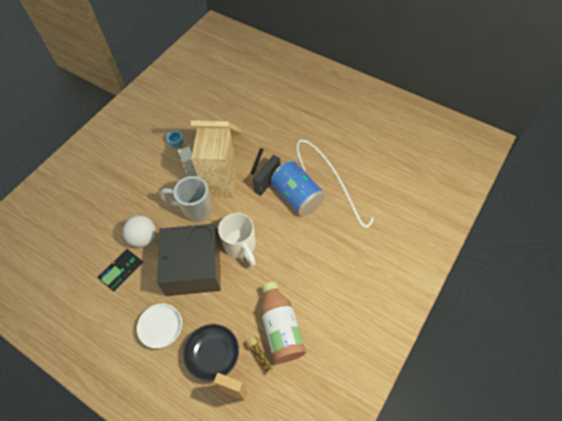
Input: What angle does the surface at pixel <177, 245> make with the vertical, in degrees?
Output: 90
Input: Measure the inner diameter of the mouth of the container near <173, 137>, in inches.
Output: 1.2
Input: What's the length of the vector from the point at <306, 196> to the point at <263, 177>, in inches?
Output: 4.4
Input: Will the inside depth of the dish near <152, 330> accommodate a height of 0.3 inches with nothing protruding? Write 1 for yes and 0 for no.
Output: 1
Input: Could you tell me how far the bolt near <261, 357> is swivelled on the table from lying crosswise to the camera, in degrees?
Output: 58
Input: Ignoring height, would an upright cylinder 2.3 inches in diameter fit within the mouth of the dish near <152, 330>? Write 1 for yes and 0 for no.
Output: 1
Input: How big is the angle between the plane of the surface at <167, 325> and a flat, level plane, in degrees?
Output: 0
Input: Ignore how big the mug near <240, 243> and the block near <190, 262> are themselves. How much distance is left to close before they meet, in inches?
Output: 0.3
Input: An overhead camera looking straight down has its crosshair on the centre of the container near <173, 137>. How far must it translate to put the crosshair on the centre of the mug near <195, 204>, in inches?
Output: 8.4
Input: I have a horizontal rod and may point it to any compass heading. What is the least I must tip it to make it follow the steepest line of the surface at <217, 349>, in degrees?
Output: 0
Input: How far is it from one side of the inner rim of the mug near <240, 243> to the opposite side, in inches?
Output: 2.7
